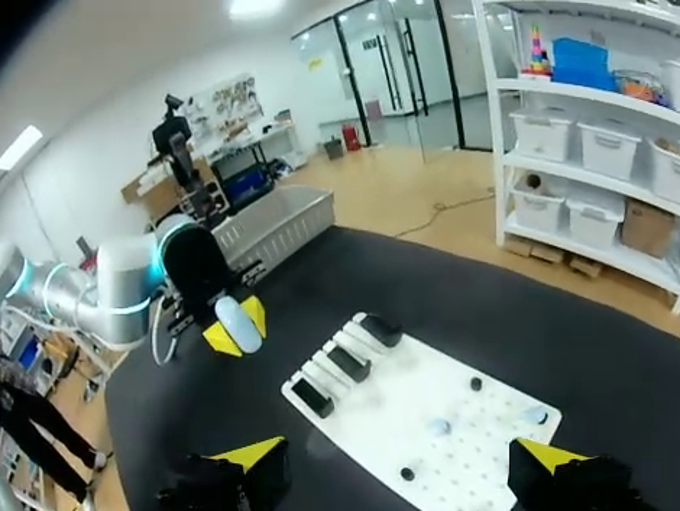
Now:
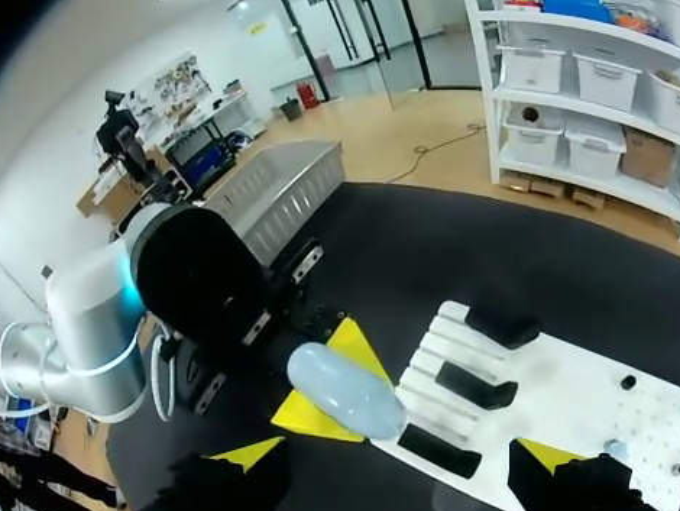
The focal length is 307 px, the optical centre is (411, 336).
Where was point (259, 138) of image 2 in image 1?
[300, 170]
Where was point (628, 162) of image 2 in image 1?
[627, 233]
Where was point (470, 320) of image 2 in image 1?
[366, 324]
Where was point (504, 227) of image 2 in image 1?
[425, 268]
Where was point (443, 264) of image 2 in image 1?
[370, 290]
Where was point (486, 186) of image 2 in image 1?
[490, 247]
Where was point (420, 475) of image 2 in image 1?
[304, 419]
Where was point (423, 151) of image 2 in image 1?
[441, 208]
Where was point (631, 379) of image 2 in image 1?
[475, 381]
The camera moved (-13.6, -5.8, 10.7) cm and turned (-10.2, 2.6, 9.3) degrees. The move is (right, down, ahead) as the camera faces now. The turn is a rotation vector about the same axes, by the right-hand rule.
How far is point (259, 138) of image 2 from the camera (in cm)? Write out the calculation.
In image 1: (300, 170)
Lens distortion: too large to triangulate
Estimated depth ≈ 293.0 cm
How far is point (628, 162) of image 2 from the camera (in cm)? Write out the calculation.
In image 1: (627, 233)
Lens distortion: too large to triangulate
Estimated depth ≈ 107.4 cm
